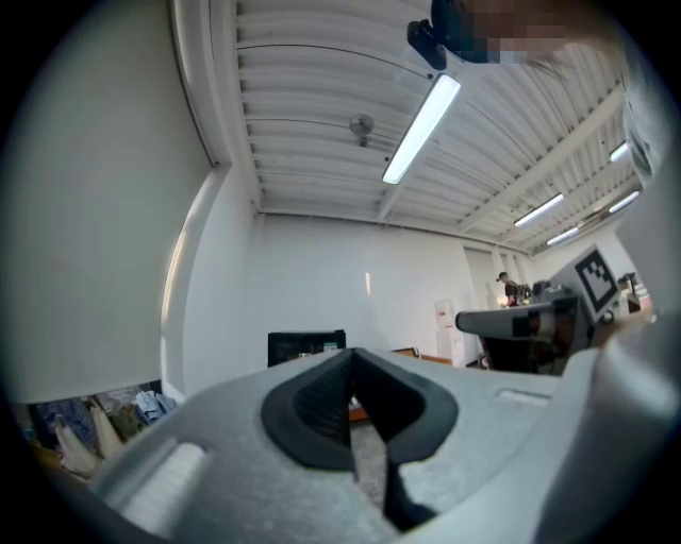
From the camera's viewpoint, the closer of point (304, 271) and point (230, 243) is point (230, 243).
Point (317, 206) sits 2.76 m from the camera.
The camera is separated from point (345, 327) by 2.30 m.
Judging by eye, point (394, 145) is 1.71 m from the camera.
